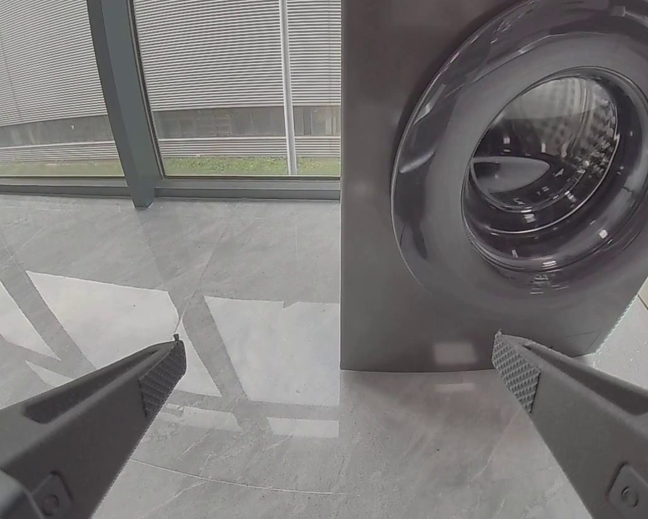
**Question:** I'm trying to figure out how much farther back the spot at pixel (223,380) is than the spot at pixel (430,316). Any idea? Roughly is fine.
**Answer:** 0.14 meters

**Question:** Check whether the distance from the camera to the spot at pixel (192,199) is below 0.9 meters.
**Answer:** no

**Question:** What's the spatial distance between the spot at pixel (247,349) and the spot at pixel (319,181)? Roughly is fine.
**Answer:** 0.71 meters

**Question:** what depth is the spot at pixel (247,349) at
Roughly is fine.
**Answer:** 0.74 meters

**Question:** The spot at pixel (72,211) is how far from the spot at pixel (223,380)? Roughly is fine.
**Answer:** 1.06 meters

